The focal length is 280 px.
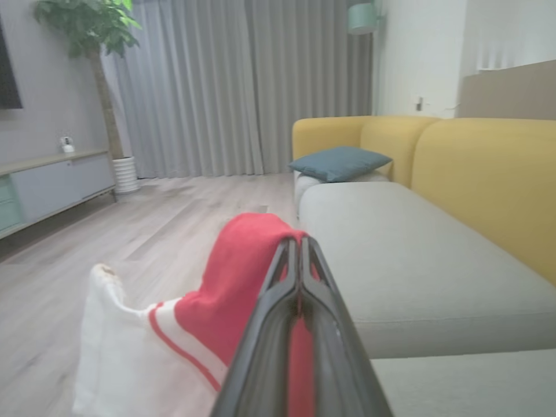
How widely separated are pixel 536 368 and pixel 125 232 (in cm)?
219.3

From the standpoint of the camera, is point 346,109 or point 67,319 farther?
point 346,109

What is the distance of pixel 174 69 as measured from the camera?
3.47m

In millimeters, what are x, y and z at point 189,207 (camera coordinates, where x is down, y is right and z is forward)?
(-6, -761, 2504)

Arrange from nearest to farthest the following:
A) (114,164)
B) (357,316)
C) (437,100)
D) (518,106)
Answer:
(357,316) < (518,106) < (437,100) < (114,164)

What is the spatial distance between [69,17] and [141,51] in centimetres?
98.3

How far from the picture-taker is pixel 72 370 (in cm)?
88.6

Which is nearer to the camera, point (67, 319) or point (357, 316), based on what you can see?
point (357, 316)

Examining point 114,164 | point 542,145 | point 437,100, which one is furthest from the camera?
point 114,164

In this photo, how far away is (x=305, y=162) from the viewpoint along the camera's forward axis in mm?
1766

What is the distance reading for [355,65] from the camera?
335.5cm

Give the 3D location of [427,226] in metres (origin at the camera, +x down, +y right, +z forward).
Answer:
(0.059, 0.486, 0.883)

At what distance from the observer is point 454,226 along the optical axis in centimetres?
89.1

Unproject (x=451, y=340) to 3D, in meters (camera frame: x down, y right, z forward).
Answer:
(0.255, 0.333, 0.504)

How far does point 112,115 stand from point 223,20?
162.5 cm

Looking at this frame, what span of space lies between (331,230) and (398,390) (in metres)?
0.59

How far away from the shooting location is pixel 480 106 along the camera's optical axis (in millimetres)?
1388

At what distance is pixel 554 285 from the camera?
60.9 centimetres

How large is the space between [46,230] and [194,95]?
7.156 feet

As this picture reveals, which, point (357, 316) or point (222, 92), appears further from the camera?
point (222, 92)

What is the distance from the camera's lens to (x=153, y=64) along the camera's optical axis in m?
3.48

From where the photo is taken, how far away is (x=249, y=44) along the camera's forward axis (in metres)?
3.35

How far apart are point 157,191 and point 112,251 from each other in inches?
58.70
